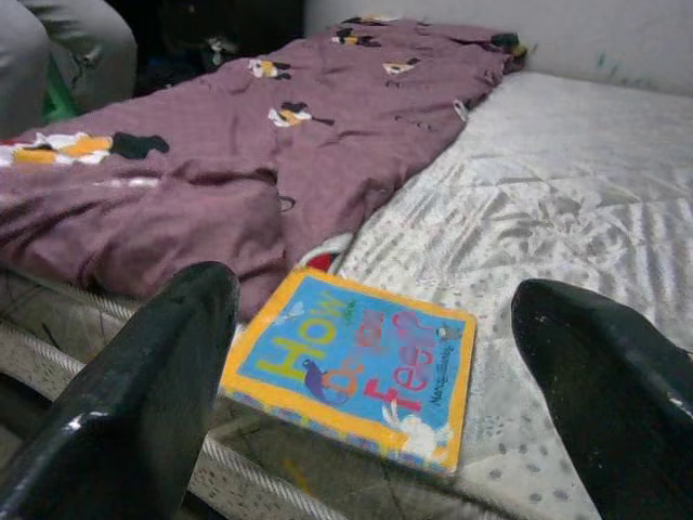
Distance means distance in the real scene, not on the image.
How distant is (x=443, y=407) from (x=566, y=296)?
0.273m

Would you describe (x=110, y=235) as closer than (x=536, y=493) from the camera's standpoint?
No

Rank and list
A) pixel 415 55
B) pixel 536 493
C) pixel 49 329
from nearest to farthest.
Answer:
pixel 536 493 → pixel 49 329 → pixel 415 55

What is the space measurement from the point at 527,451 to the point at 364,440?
122mm

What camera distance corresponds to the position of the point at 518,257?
20.53 inches

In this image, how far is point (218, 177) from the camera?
0.463 metres

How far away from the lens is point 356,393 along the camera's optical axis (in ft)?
1.114

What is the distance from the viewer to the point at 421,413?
0.330 metres

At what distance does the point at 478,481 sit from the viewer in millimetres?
301

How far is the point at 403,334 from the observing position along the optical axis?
15.70 inches

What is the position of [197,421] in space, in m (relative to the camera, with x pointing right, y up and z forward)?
(-0.027, -0.029, 0.079)

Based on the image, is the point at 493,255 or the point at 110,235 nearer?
the point at 110,235

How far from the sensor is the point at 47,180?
0.457 meters

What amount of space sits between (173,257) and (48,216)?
12.7cm

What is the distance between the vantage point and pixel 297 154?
692mm

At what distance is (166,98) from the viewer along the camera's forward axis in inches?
35.61

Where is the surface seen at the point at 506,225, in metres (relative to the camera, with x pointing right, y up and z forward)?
(0.209, 0.046, 0.580)

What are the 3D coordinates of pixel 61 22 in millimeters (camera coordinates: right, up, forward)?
(-716, 594, 1088)

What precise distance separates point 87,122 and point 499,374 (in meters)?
0.793

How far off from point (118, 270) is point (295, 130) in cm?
44.9

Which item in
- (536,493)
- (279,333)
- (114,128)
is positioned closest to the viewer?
(536,493)

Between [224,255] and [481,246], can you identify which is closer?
[224,255]

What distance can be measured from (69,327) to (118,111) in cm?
55.3
